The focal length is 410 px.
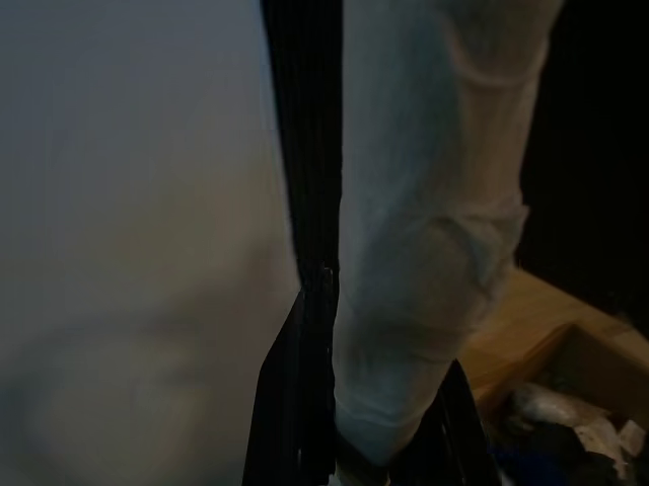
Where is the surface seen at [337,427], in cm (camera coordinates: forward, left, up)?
(6.5, -0.2, -3.0)

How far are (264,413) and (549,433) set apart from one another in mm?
805

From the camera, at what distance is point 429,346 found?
58 millimetres

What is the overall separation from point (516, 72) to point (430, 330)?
0.034 meters

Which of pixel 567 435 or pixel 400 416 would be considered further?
pixel 567 435

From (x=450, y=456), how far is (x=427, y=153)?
1.82 inches

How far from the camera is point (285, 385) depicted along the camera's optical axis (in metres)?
0.066

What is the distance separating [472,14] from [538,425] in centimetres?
84.8

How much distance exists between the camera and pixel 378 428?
6.3cm

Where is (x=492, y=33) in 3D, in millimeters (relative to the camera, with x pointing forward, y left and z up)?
(43, -17, 22)

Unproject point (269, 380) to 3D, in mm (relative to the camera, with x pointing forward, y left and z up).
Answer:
(68, 9, -23)

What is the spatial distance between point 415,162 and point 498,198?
0.041 feet

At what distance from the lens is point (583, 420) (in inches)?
28.00

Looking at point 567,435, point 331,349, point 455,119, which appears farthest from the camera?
point 567,435

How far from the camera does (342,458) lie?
68mm

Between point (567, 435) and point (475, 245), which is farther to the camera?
point (567, 435)

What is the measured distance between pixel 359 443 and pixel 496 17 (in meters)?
0.061

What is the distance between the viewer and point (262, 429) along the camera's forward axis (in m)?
0.064

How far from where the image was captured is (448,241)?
2.13 inches

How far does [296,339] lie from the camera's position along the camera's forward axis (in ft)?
0.236

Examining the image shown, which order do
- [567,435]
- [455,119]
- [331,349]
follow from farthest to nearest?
[567,435], [331,349], [455,119]

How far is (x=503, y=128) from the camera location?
49 mm

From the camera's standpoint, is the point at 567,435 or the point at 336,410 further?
the point at 567,435
